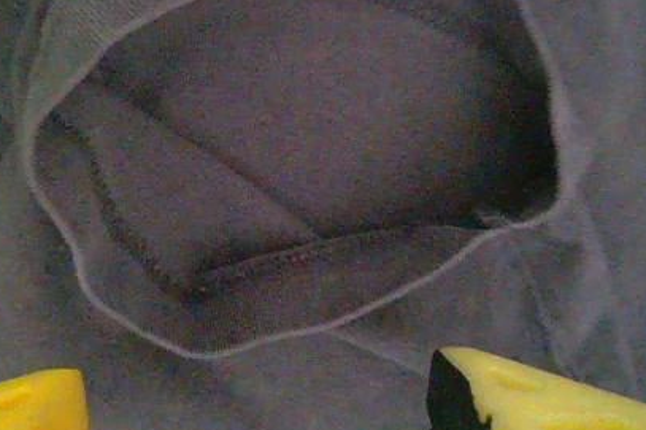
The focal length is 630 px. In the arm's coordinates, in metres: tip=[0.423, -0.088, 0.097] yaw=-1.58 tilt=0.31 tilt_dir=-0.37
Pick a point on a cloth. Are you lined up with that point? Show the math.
Cloth: pixel (221, 140)
Going straight down, the gripper lands at: (225, 230)
Error right in the image: about 0.000 m
Error up in the image: about 0.026 m
Image right, in the arm's axes = (cos(yaw), sin(yaw)) = (cos(-1.58), sin(-1.58)) = (-0.009, -1.000)
Image up, in the arm's axes = (-sin(yaw), cos(yaw)) = (1.000, -0.009)
Move = error right * image right + error up * image up = 0.000 * (-0.009, -1.000) + 0.026 * (1.000, -0.009) = (0.026, 0.000) m
Target = tip + move = (0.423, -0.088) + (0.026, 0.000) = (0.449, -0.088) m
Length of the move = sqrt(0.026^2 + 0.000^2) = 0.026 m
Lined up (within 0.02 m)? 0.026 >= 0.02, so no
